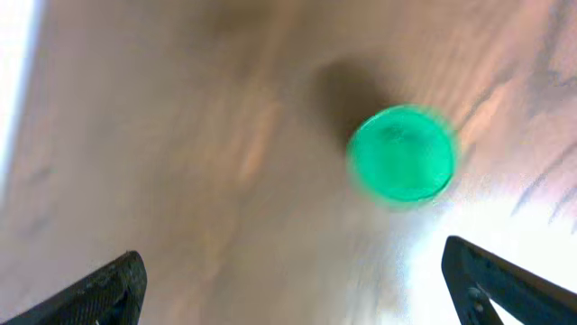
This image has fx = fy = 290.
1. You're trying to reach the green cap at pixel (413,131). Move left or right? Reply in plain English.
From the hand's current position, the green cap at pixel (413,131) is to the right.
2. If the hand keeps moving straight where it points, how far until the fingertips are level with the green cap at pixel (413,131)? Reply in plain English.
Depth-wise, along the approach, the green cap at pixel (413,131) lies in front of the fingers by 0.082 metres.
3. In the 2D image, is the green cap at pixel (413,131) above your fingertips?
Yes.
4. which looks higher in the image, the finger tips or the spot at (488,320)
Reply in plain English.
The finger tips are higher in the image.
